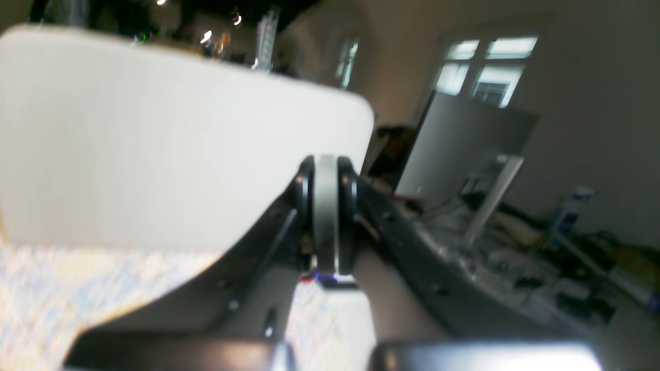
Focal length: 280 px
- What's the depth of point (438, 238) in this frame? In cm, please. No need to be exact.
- 105 cm
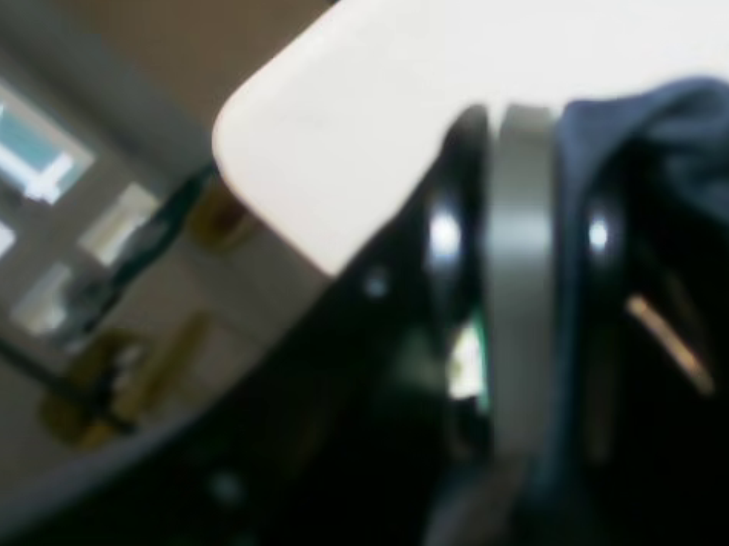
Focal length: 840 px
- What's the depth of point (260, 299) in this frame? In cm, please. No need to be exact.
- 291 cm
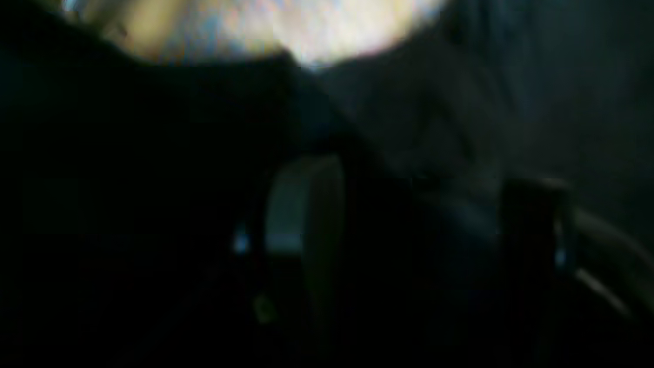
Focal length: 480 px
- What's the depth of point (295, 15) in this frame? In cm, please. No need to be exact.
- 50 cm
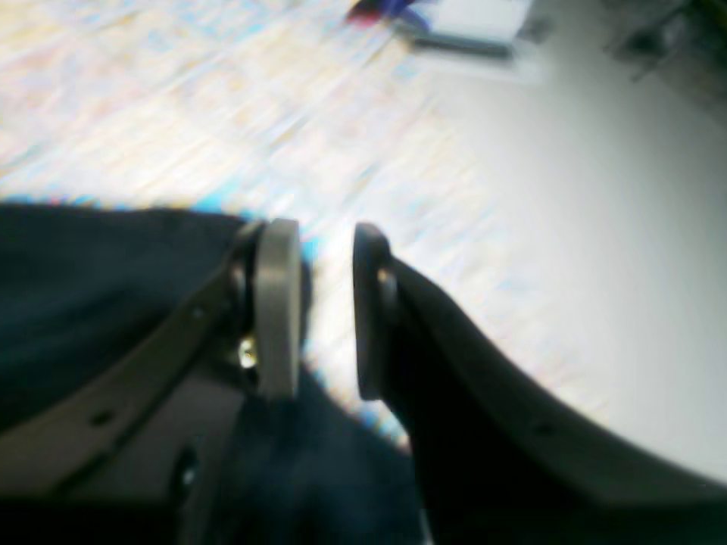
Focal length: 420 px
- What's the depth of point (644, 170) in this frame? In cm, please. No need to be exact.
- 51 cm
